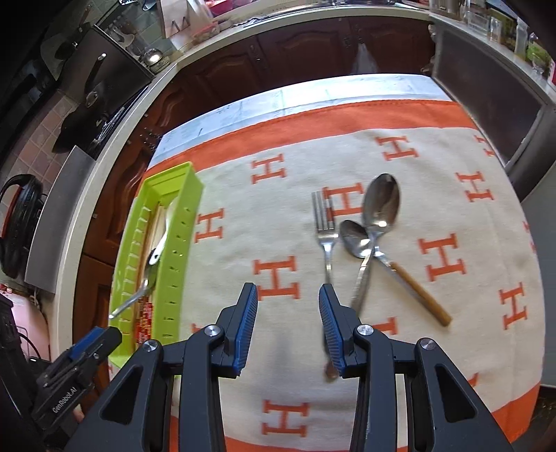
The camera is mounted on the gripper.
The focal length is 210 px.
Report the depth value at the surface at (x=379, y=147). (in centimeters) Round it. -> 24 cm from the camera.
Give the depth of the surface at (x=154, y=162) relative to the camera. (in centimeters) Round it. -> About 41 cm from the camera.
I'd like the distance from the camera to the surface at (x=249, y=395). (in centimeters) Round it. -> Around 18 cm.
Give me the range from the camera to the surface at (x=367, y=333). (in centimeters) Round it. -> The surface at (x=367, y=333) sits about 7 cm away.
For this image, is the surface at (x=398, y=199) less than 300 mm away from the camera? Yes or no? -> Yes
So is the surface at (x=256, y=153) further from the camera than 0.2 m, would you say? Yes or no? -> Yes
